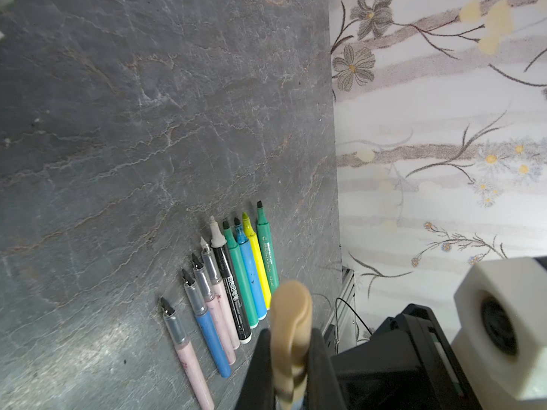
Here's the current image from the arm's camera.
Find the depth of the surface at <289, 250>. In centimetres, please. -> 38.5 centimeters
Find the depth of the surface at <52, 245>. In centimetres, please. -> 14.4 centimeters
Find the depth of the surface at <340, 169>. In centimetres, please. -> 67.7 centimeters
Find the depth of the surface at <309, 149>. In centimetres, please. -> 44.0 centimeters
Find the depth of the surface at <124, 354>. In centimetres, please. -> 17.9 centimeters
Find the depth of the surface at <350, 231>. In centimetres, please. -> 70.7 centimeters
